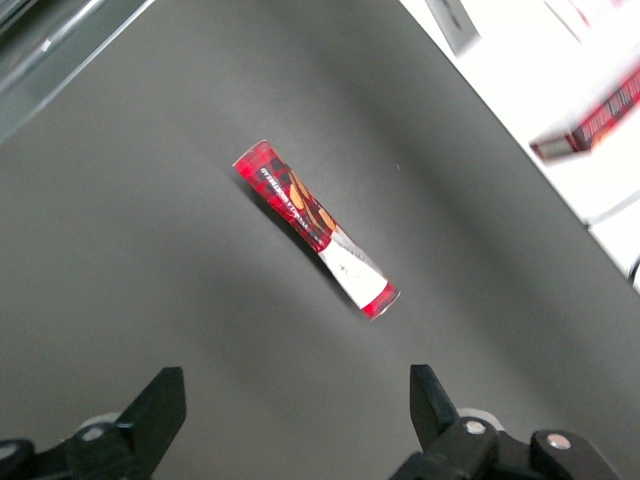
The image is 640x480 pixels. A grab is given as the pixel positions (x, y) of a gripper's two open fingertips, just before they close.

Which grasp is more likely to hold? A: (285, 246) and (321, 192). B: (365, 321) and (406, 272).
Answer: A

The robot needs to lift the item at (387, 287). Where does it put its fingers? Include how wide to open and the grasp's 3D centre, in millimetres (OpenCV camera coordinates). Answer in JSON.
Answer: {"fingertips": [[290, 247], [337, 219]], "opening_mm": 58, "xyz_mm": [-10, -12, 410]}

